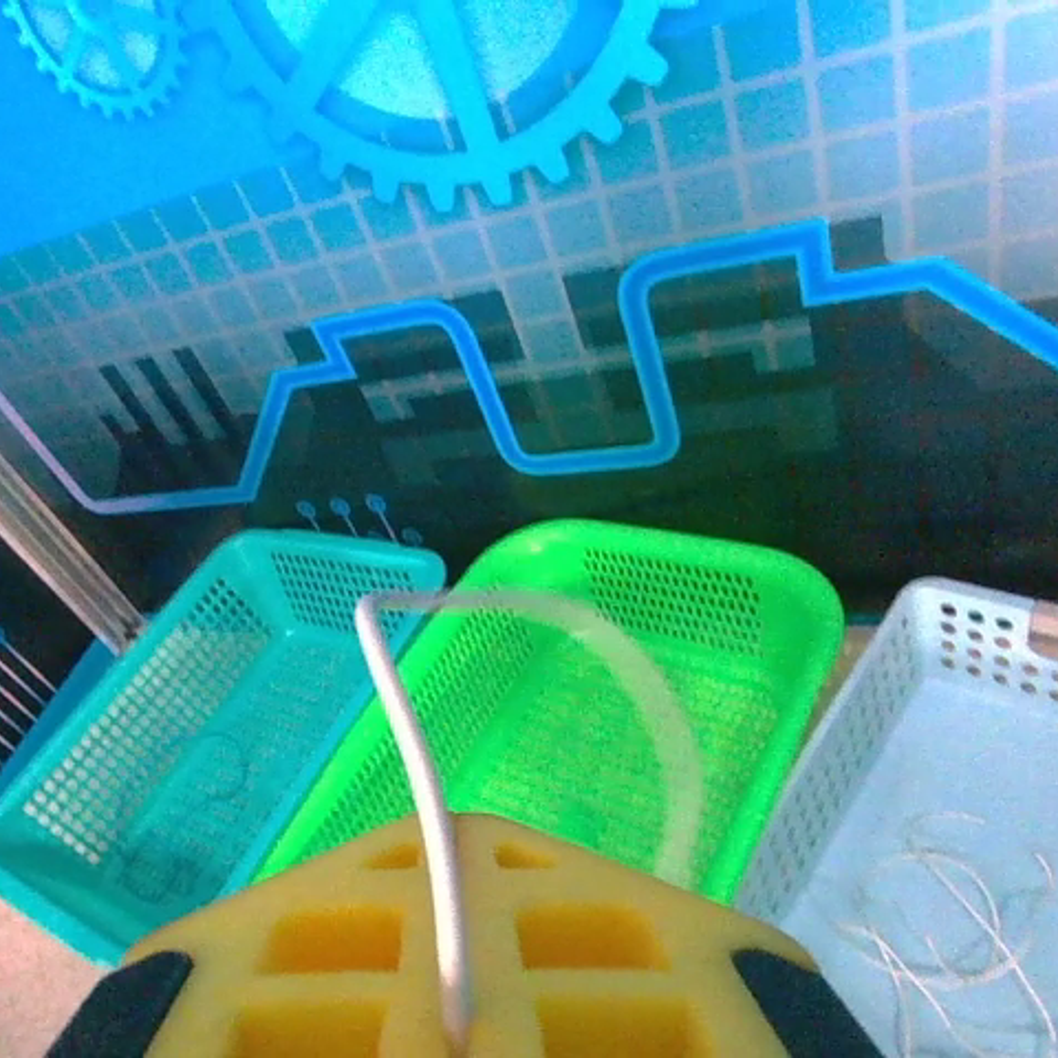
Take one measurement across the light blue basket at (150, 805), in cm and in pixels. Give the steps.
True span ≈ 35.4 cm
Edges: (47, 929), (376, 543)
Span in the image = √((376 - 47)² + (929 - 543)²) = 507 px
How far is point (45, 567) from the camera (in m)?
0.910
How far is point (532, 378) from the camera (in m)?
0.578
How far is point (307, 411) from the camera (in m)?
0.670
